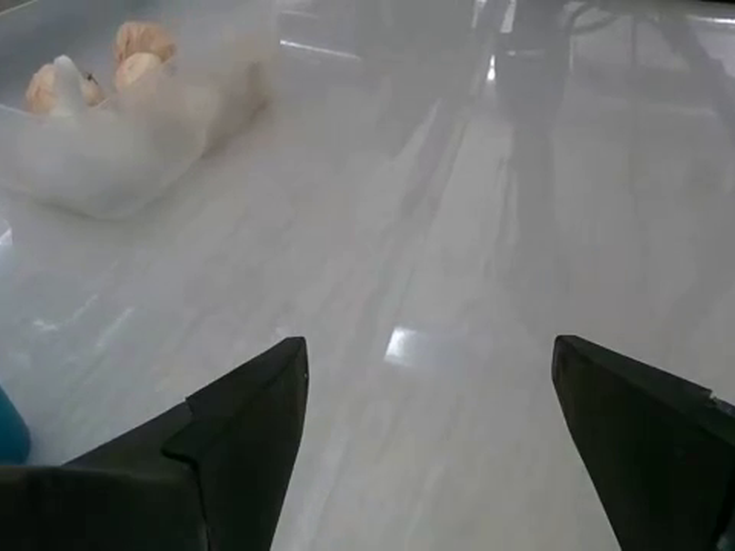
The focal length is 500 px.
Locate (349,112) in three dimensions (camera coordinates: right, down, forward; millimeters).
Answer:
(-12, -117, 359)

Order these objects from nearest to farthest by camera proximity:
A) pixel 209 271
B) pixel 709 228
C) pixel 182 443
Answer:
pixel 182 443 < pixel 209 271 < pixel 709 228

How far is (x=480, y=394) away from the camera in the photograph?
0.21 metres

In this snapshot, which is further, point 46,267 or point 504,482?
point 46,267

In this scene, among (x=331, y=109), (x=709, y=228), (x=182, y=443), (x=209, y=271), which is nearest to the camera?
(x=182, y=443)

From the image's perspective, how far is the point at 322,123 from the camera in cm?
34.9

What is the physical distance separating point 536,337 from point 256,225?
0.16 m

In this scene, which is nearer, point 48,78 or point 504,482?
point 504,482

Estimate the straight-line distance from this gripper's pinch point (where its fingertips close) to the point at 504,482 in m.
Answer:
0.10

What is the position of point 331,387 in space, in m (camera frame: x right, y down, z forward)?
(-0.015, 0.048, 0.210)

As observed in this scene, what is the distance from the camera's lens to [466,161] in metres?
0.32

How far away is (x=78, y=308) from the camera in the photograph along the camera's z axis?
239mm

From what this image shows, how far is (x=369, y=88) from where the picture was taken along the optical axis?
383 mm

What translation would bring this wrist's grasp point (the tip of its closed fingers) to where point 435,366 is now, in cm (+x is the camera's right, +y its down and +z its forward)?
(1.6, 2.0, 10.8)

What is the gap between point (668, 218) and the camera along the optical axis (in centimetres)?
28.4

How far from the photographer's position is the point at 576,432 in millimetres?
94

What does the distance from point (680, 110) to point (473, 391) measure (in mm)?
304

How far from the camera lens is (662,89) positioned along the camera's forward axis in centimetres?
38.8

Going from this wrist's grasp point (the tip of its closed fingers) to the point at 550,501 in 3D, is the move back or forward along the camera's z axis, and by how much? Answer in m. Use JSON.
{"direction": "forward", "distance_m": 0.070}

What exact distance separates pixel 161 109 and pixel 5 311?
12.8 centimetres

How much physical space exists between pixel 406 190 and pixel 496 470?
17.1 cm

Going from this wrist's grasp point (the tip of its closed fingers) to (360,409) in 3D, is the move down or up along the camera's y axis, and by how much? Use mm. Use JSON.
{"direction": "down", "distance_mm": 35}

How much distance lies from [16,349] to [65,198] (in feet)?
0.31

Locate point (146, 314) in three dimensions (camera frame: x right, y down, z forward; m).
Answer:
(-0.104, 0.018, 0.236)

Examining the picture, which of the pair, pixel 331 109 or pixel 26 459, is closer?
pixel 26 459

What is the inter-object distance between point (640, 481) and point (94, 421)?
19.9 centimetres

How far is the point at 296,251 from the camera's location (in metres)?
0.27
